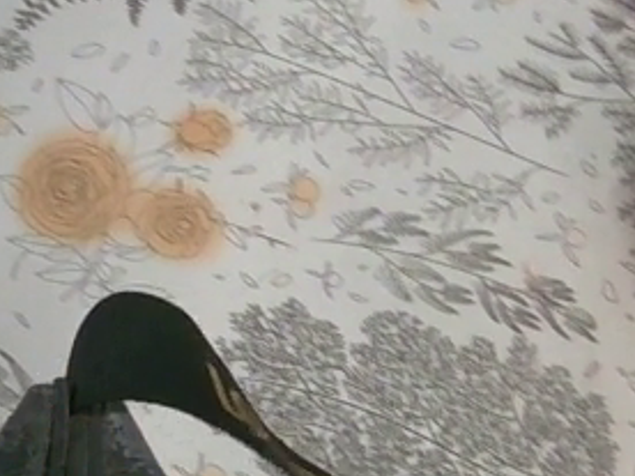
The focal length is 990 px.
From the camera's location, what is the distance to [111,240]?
364 mm

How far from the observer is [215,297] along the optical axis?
1.209 feet

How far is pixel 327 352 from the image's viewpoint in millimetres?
374

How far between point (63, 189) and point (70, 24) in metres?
0.069

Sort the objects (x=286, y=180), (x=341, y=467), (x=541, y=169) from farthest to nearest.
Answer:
(x=541, y=169)
(x=286, y=180)
(x=341, y=467)

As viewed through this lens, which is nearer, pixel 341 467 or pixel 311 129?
pixel 341 467

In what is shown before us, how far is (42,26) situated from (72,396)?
11.01 inches

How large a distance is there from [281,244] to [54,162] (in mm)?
92

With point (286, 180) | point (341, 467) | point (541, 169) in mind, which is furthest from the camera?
point (541, 169)

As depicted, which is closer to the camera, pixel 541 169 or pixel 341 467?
pixel 341 467

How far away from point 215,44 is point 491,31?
0.370ft

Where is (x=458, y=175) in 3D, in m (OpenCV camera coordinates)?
(0.052, -0.023, 0.406)

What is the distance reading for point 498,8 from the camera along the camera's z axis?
432mm

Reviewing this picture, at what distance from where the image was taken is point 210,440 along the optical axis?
1.160 feet

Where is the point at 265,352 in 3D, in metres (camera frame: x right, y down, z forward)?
(-0.020, 0.042, 0.368)

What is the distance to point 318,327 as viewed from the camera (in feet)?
1.231

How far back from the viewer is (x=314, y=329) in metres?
0.375

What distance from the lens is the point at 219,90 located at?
0.391 m

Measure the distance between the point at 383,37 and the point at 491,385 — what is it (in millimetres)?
143

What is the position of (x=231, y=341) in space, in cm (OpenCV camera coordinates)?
(-3.3, 3.8, 36.5)

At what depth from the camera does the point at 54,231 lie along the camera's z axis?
14.15 inches
